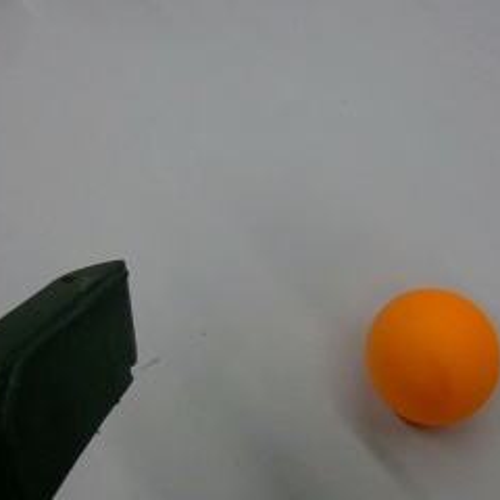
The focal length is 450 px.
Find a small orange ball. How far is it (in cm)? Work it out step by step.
Pixel: (432, 338)
Endpoints: (434, 290), (434, 423)
Span in pixels = 423 - 290 = 133 px
True span ≈ 3.7 cm
Distance = focal length · true span / span in pixels = 450 · 3.7 / 133 = 12.5 cm
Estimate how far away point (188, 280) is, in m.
0.166
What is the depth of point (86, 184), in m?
0.184
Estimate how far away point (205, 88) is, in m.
0.221
